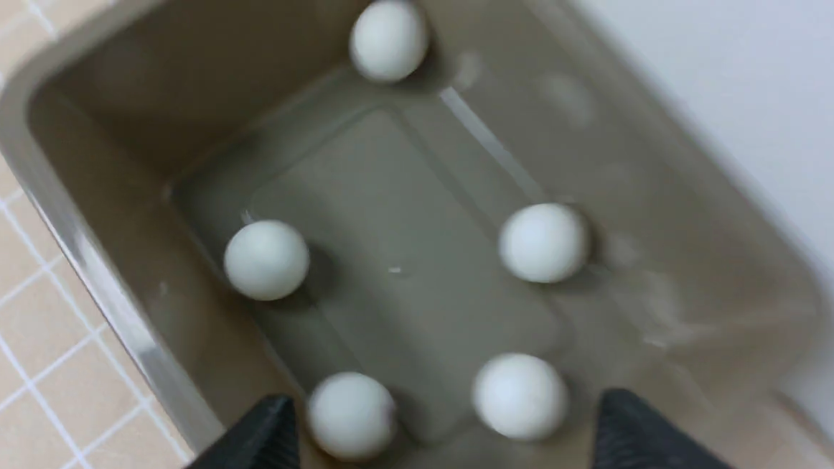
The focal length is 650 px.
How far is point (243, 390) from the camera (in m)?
0.29
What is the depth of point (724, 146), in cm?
26.2
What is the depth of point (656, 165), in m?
0.27
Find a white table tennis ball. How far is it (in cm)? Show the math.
Position in the image: (265, 257)
Opposite edges: (224, 260), (308, 260)
Size in the image = 308 - 224 = 84 px
Physical size ≈ 4.1 cm
Depth = focal length × physical size / size in the image = 650 × 4.1 / 84 = 31.7 cm
